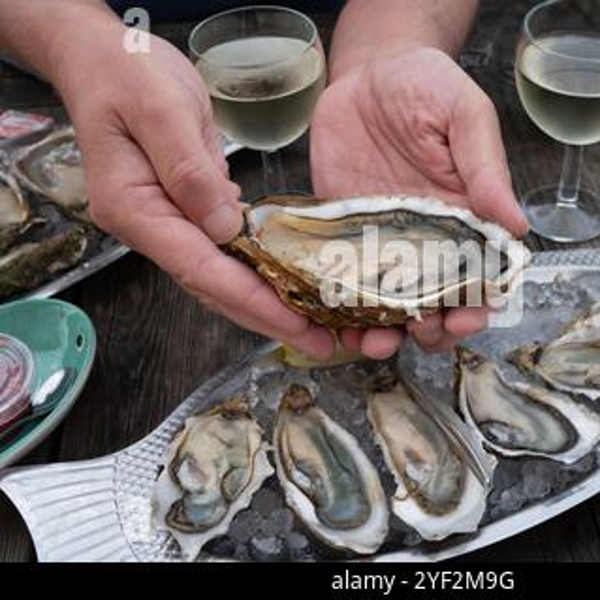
**Question:** Tell me the width of the wine glass at (260, 78) in the real world. I need it in centimeters.
**Answer:** about 6.4 centimeters

**Question:** What width must the gripper clear to close on the open oyster at (377, 256) in centimeters?
**Answer:** about 6.2 centimeters

**Question:** How far from the camera would you say the open oyster at (377, 256) is in centimeters?
**Answer:** about 68.5 centimeters

**Question:** how big is the open oyster at (377, 256) lengthwise
I need it in centimeters.
**Answer:** about 14.3 centimeters

